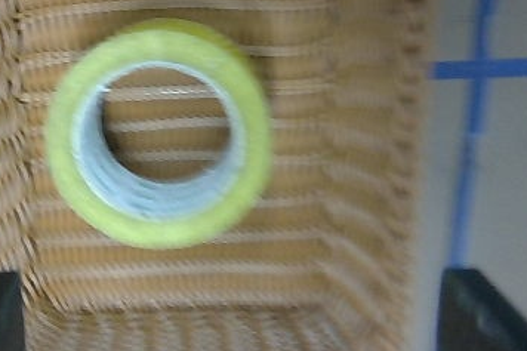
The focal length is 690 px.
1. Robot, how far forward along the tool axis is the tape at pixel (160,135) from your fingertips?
23.6 cm.
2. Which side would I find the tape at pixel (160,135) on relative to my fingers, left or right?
Left.
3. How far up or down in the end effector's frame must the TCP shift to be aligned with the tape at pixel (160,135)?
Down by 2.1 cm.
